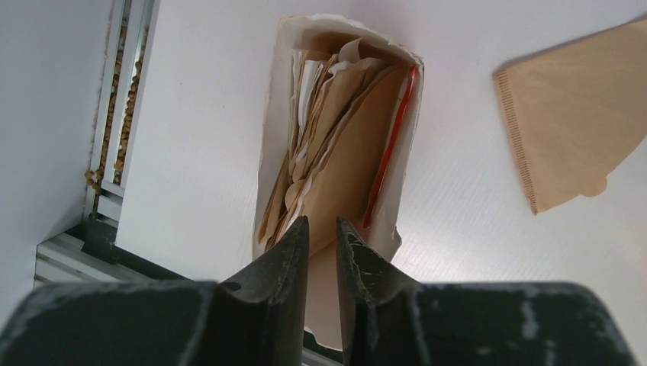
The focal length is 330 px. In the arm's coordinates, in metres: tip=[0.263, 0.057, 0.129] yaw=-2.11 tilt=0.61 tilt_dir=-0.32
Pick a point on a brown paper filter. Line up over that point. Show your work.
Brown paper filter: pixel (574, 91)
Where the gripper would land: (345, 163)
Offset right in the picture: about 0.155 m
Offset up in the picture: about 0.056 m
Picture right, in the arm's axes = (cos(yaw), sin(yaw)) = (cos(-2.11), sin(-2.11)) = (-0.513, -0.858)
Picture up, in the arm's axes = (-sin(yaw), cos(yaw)) = (0.858, -0.513)
Move = offset right * picture right + offset up * picture up = 0.155 * (-0.513, -0.858) + 0.056 * (0.858, -0.513) = (-0.031, -0.162) m
New position = tip + move = (0.263, 0.057) + (-0.031, -0.162) = (0.232, -0.105) m
Distance to move = sqrt((-0.031)^2 + (-0.162)^2) = 0.165 m
Lined up before the move (within 0.02 m)? 0.165 >= 0.02, so no
